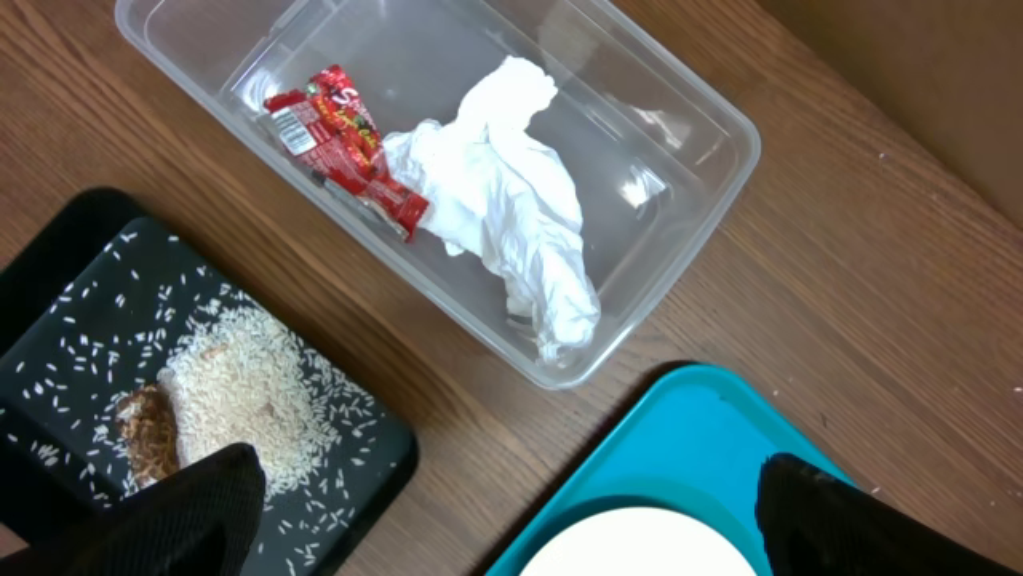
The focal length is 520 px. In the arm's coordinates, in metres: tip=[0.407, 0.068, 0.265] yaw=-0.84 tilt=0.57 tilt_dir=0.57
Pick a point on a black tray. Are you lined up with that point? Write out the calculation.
Black tray: pixel (64, 264)
Going straight down, the gripper lands at: (472, 380)
Offset right in the image ≈ -0.274 m
Offset up in the image ≈ 0.075 m
Image right, in the arm's axes = (cos(yaw), sin(yaw)) = (cos(-0.84), sin(-0.84)) = (0.667, -0.745)
Image up, in the arm's axes = (-sin(yaw), cos(yaw)) = (0.745, 0.667)
Move = offset right · image right + offset up · image up = -0.274 · (0.667, -0.745) + 0.075 · (0.745, 0.667) = (-0.127, 0.254) m
Goal = tip + move = (0.407, 0.068) + (-0.127, 0.254) = (0.280, 0.322) m
Distance to move = √((-0.127)² + 0.254²) = 0.284 m
Lined up (within 0.02 m)? 0.284 ≥ 0.02, so no
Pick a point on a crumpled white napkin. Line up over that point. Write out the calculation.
Crumpled white napkin: pixel (512, 199)
Going straight down, the gripper lands at: (472, 380)
Offset right in the image ≈ 0.021 m
Offset up in the image ≈ 0.113 m
Image right, in the arm's axes = (cos(yaw), sin(yaw)) = (cos(-0.84), sin(-0.84)) = (0.667, -0.745)
Image up, in the arm's axes = (-sin(yaw), cos(yaw)) = (0.745, 0.667)
Move = offset right · image right + offset up · image up = 0.021 · (0.667, -0.745) + 0.113 · (0.745, 0.667) = (0.098, 0.060) m
Goal = tip + move = (0.407, 0.068) + (0.098, 0.060) = (0.505, 0.128) m
Distance to move = √(0.098² + 0.060²) = 0.115 m
Already lined up (within 0.02 m)? 0.115 ≥ 0.02, so no
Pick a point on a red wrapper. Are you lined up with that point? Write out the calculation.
Red wrapper: pixel (344, 135)
Going straight down, the gripper lands at: (472, 380)
Offset right in the image ≈ -0.090 m
Offset up in the image ≈ 0.164 m
Image right, in the arm's axes = (cos(yaw), sin(yaw)) = (cos(-0.84), sin(-0.84)) = (0.667, -0.745)
Image up, in the arm's axes = (-sin(yaw), cos(yaw)) = (0.745, 0.667)
Move = offset right · image right + offset up · image up = -0.090 · (0.667, -0.745) + 0.164 · (0.745, 0.667) = (0.062, 0.176) m
Goal = tip + move = (0.407, 0.068) + (0.062, 0.176) = (0.469, 0.244) m
Distance to move = √(0.062² + 0.176²) = 0.187 m
Lined up (within 0.02 m)? 0.187 ≥ 0.02, so no
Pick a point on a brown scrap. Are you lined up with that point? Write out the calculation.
Brown scrap: pixel (149, 431)
Going straight down, the gripper lands at: (472, 380)
Offset right in the image ≈ -0.203 m
Offset up in the image ≈ -0.032 m
Image right, in the arm's axes = (cos(yaw), sin(yaw)) = (cos(-0.84), sin(-0.84)) = (0.667, -0.745)
Image up, in the arm's axes = (-sin(yaw), cos(yaw)) = (0.745, 0.667)
Move = offset right · image right + offset up · image up = -0.203 · (0.667, -0.745) + (-0.032) · (0.745, 0.667) = (-0.159, 0.130) m
Goal = tip + move = (0.407, 0.068) + (-0.159, 0.130) = (0.248, 0.198) m
Distance to move = √((-0.159)² + 0.130²) = 0.205 m
Lined up (within 0.02 m)? 0.205 ≥ 0.02, so no
